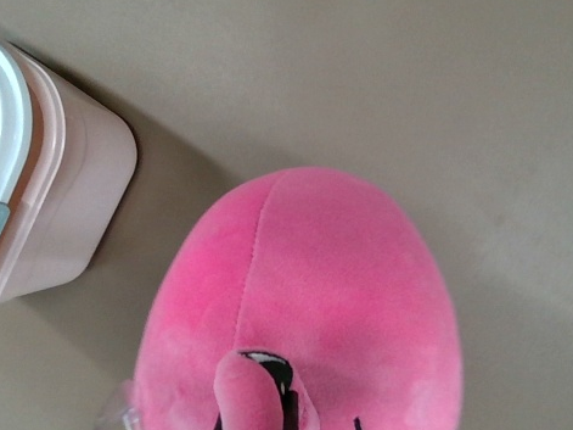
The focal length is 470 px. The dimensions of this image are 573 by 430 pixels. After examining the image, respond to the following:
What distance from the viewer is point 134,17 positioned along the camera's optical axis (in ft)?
1.60

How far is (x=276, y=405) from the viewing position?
12.8 centimetres

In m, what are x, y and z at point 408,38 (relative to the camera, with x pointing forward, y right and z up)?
(0.404, 0.103, 0.148)

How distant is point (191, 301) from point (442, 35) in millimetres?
323

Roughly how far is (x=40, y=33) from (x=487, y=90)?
1.526 ft

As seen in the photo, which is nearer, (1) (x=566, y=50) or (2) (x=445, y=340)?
(2) (x=445, y=340)

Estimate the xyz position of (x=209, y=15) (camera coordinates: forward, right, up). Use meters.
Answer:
(0.464, -0.073, 0.191)

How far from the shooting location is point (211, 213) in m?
0.22

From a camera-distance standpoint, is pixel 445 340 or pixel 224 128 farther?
pixel 224 128

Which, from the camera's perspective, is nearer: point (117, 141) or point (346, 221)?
point (346, 221)

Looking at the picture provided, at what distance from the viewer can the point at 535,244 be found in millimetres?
370

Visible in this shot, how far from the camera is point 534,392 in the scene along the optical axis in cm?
36.8

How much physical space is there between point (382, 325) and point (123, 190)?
0.36m

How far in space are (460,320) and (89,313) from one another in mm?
382

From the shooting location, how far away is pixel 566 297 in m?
0.36

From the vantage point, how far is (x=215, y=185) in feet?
1.51

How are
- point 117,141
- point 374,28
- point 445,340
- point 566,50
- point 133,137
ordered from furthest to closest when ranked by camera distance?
point 133,137 > point 117,141 > point 374,28 > point 566,50 > point 445,340

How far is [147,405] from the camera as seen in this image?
0.17 metres

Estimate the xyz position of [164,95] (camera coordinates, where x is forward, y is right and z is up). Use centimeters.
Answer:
(47.9, -12.1, 11.9)

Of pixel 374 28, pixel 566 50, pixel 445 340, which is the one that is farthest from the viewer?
pixel 374 28

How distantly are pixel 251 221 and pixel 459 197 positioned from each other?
0.25 m

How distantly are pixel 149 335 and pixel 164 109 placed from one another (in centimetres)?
33.5

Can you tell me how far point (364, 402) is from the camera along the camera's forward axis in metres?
0.17
